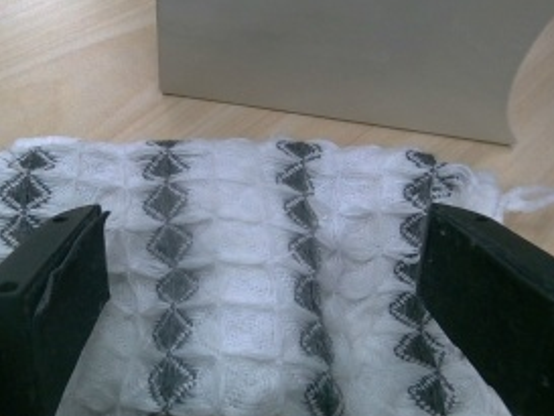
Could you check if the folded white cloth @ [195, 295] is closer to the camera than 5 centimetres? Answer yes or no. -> no
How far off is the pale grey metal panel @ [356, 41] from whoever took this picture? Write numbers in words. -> fourteen centimetres
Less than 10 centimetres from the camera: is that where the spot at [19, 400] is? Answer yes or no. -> yes
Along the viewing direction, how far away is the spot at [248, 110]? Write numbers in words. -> seventeen centimetres
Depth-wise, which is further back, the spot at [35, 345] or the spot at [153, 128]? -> the spot at [153, 128]
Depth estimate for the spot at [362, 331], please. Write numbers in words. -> twelve centimetres
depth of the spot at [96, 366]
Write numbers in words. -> ten centimetres
